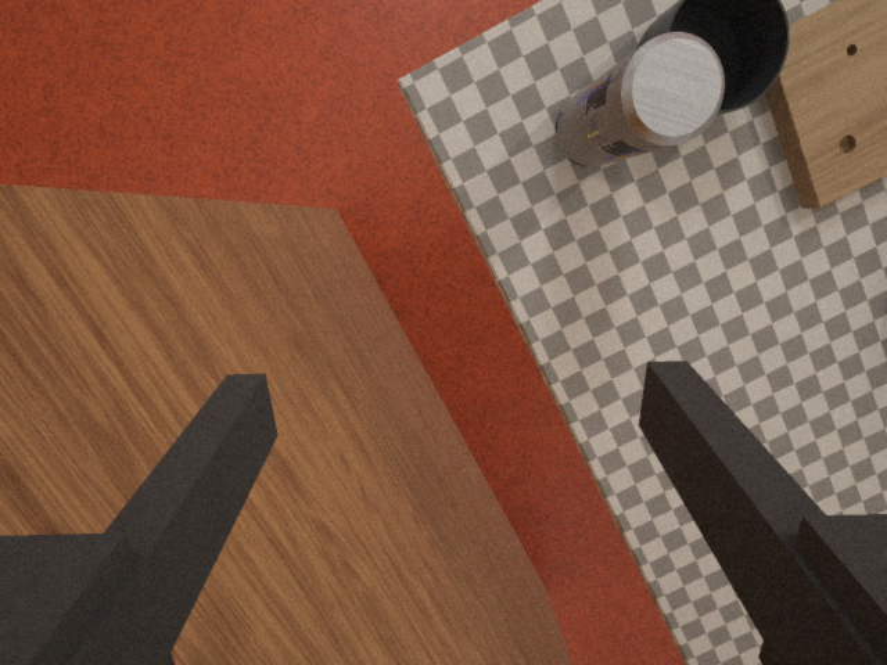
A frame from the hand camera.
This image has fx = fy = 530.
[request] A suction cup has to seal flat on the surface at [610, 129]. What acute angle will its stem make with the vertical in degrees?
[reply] 90
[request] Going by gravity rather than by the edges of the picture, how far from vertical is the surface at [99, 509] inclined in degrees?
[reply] 0
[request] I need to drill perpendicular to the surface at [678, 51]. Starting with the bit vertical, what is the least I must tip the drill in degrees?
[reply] 0
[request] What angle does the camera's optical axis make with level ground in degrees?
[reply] 77
